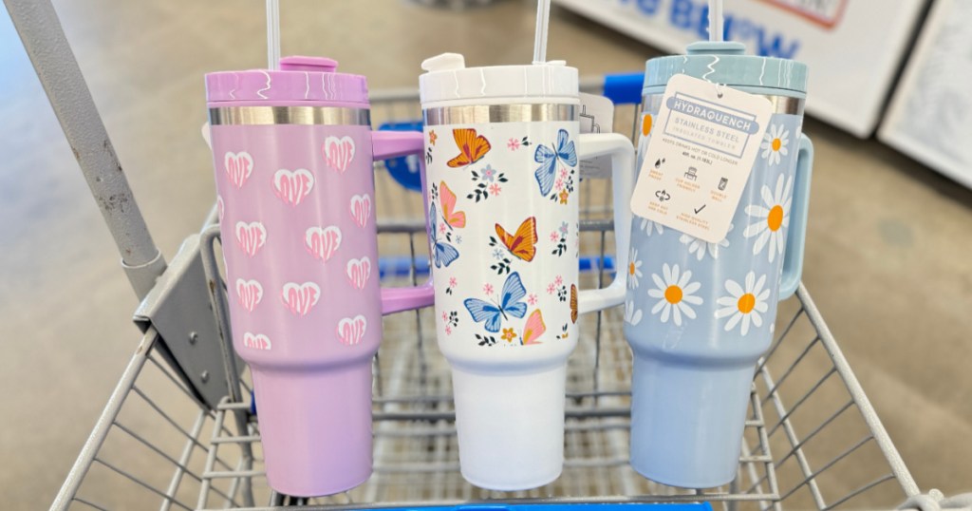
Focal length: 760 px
is the pink tumbler at (304, 259) further away than 100 cm from cam
Format: JSON
Answer:
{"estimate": false}
is the white hang tag at (699, 157) further away than 30 cm from cam
Format: JSON
Answer:
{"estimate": true}
is the pink lid at (289, 84) further away than 100 cm from cam
Format: JSON
Answer:
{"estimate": false}
is the white plastic grip at (620, 213) further away than 100 cm from cam
Format: JSON
Answer:
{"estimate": false}
is the blue tumbler at (714, 283) further away than 95 cm from cam
Format: JSON
Answer:
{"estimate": false}
is point (536, 244) further away than 80 cm from cam
Format: JSON
Answer:
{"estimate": false}
